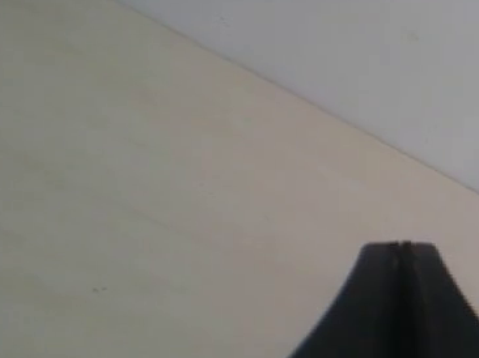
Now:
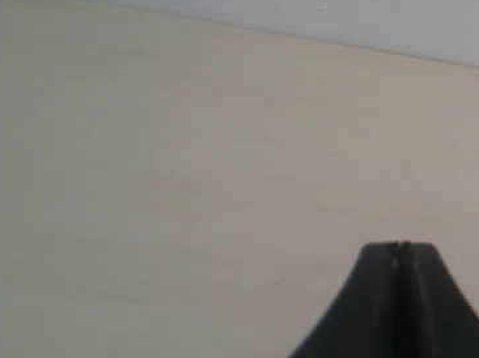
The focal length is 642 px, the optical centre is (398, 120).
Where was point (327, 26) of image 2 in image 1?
[227, 43]
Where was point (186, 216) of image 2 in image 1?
[19, 195]
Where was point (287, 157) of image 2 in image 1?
[147, 162]
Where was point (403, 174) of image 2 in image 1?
[261, 213]
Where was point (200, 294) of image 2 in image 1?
[11, 285]
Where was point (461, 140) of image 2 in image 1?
[325, 195]
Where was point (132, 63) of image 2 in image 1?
[8, 12]
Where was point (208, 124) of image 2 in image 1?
[72, 103]
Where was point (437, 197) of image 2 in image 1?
[288, 246]
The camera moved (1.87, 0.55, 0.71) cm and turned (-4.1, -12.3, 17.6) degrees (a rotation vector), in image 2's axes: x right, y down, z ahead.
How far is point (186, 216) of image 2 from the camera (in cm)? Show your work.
Same point in image 1: (19, 195)
Lens distortion: too large to triangulate
Estimated depth ~ 41.1 cm
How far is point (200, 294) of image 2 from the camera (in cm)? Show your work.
Same point in image 1: (11, 285)
Lens distortion: too large to triangulate
Estimated depth ~ 35.8 cm
